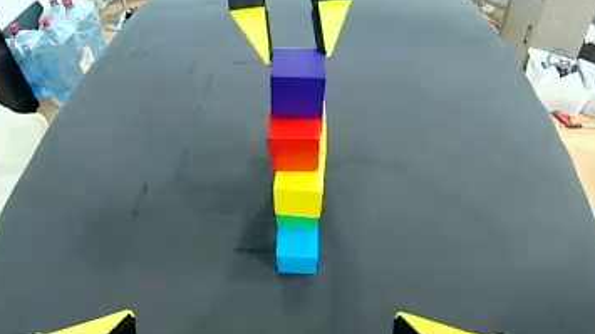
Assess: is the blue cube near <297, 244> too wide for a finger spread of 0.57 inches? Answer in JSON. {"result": true}
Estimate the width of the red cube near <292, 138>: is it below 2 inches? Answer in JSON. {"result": true}
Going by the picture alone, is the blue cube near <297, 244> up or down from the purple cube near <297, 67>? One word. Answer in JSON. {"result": "down"}
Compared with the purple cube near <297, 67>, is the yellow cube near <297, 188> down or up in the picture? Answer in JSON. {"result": "down"}
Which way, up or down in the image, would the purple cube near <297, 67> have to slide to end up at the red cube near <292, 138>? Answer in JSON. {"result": "down"}
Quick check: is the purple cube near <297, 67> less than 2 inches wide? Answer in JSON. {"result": true}
